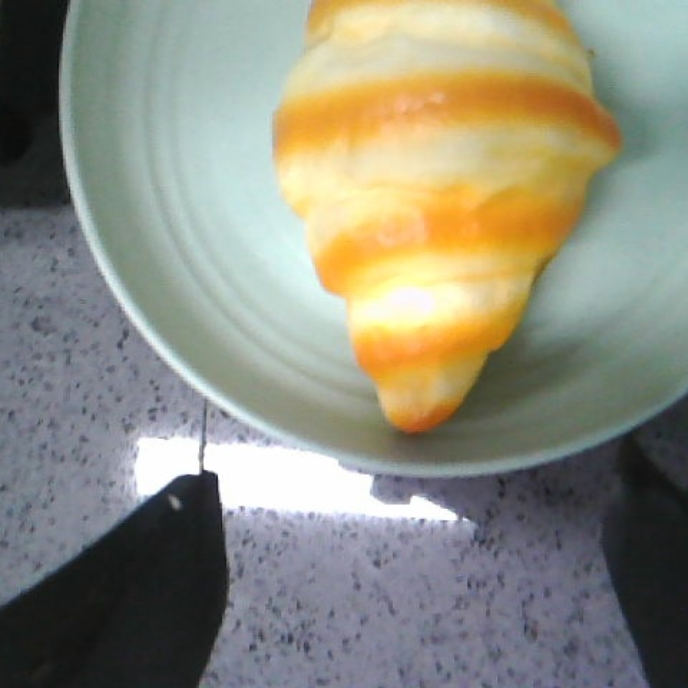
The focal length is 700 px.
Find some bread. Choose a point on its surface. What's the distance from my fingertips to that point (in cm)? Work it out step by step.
Where the fingertips would meet: at (414, 521), depth ≈ 11.7 cm
Bread: at (445, 135), depth ≈ 14.7 cm
Ahead = object depth - fingertip depth = 14.7 - 11.7 = 3.0 cm
Right of the fingertips ≈ 0.7 cm
Down from the fingertips ≈ -7.2 cm
Total distance = sqrt(ahead^2 + right^2 + down^2) = sqrt(3.0^2 + 0.7^2 + (-7.2)^2) = 7.8 cm
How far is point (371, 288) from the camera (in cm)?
16.4
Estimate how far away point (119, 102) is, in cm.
19.5
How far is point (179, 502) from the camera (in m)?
0.100
